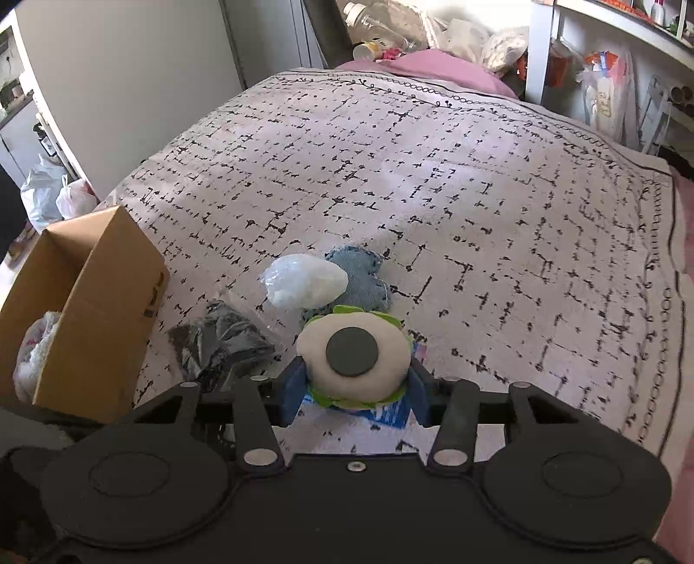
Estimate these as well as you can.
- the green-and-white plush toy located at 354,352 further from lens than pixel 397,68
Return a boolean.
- false
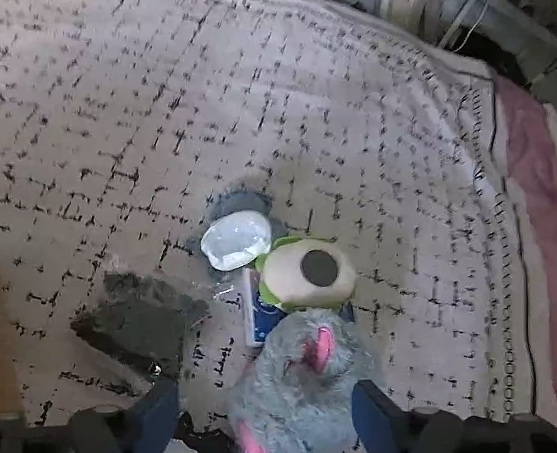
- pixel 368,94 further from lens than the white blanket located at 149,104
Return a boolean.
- true
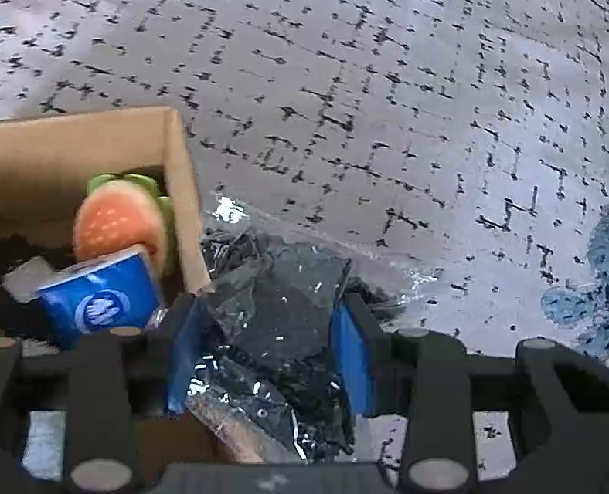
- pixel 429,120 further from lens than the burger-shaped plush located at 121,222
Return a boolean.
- true
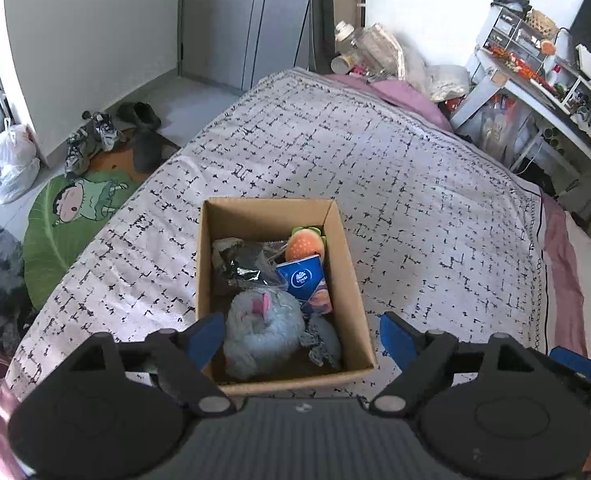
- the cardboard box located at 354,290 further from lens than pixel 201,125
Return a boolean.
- false
